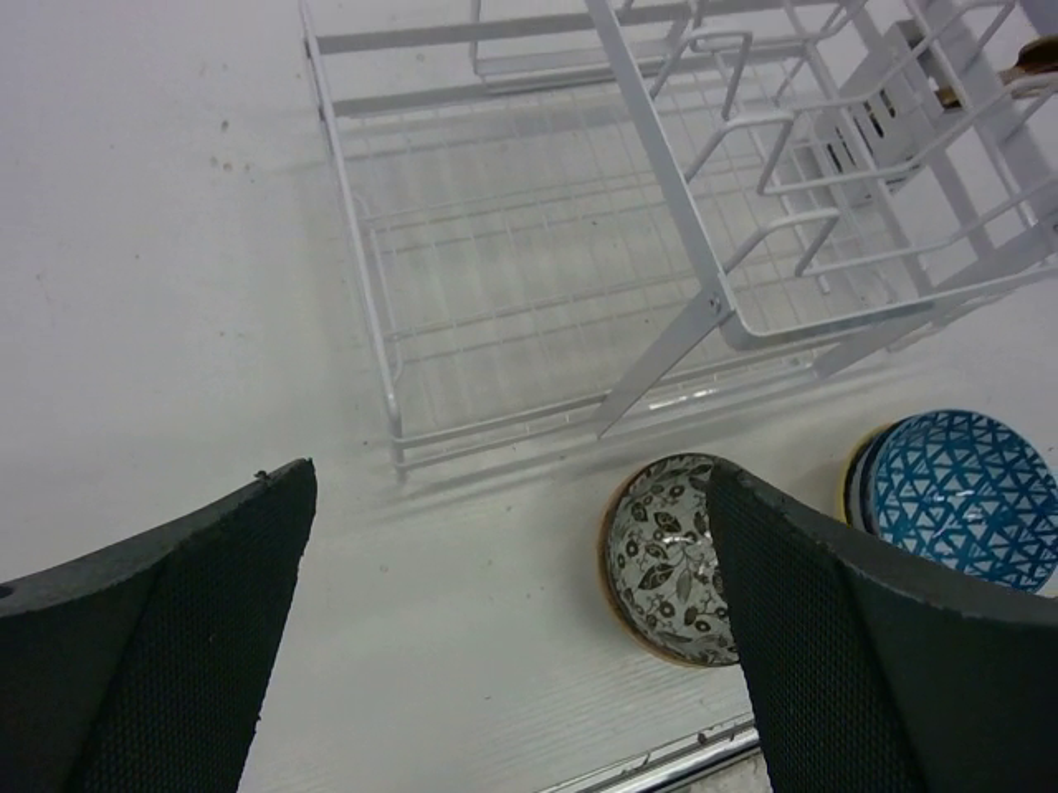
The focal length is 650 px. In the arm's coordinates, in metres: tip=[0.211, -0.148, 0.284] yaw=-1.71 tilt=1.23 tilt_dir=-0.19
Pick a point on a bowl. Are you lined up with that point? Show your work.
Bowl: pixel (658, 570)
Going straight down, the gripper lands at: (455, 606)
Gap right in the image ≈ 0.123 m
Gap up in the image ≈ 0.020 m
Image right, in the arm's axes = (cos(yaw), sin(yaw)) = (cos(-1.71), sin(-1.71)) = (-0.139, -0.990)
Image up, in the arm's axes = (-sin(yaw), cos(yaw)) = (0.990, -0.139)
Move = gap right × image right + gap up × image up = 0.123 × (-0.139, -0.990) + 0.020 × (0.990, -0.139) = (0.003, -0.125) m
New position = tip + move = (0.211, -0.148) + (0.003, -0.125) = (0.214, -0.273) m
Distance to move = √(0.003² + (-0.125)²) = 0.125 m
Lined up (within 0.02 m)? 0.125 ≥ 0.02, so no
